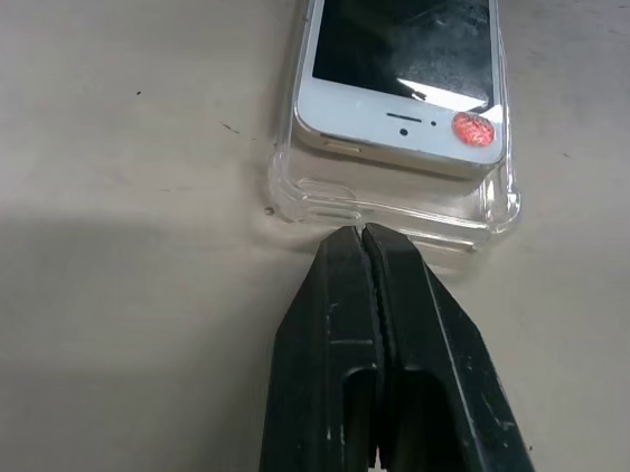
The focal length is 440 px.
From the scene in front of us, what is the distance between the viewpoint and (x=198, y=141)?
0.355 ft

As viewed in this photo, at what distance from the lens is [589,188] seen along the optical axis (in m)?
0.120

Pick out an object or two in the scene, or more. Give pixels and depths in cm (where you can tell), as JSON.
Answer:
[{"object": "small red round sticker", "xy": [473, 128], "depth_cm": 11.2}, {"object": "clear plastic phone case", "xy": [488, 207]}]

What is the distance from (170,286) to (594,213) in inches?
4.33

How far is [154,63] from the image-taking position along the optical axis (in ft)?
0.379

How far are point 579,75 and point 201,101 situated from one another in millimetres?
119

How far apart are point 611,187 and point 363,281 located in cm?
9.2

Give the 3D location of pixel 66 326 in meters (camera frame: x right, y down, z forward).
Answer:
(-0.049, 0.018, 0.087)

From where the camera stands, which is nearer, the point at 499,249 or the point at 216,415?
the point at 216,415

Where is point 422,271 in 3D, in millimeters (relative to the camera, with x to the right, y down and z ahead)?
(19, 6, 77)

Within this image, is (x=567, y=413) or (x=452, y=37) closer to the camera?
(x=567, y=413)

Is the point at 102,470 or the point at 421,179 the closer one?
the point at 102,470

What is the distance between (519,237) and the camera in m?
0.111

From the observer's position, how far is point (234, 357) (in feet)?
0.291

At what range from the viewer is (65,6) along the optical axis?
0.389 feet

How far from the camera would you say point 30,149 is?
10.1 centimetres

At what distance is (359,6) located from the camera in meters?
0.122

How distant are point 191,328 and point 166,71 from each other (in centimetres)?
6.9
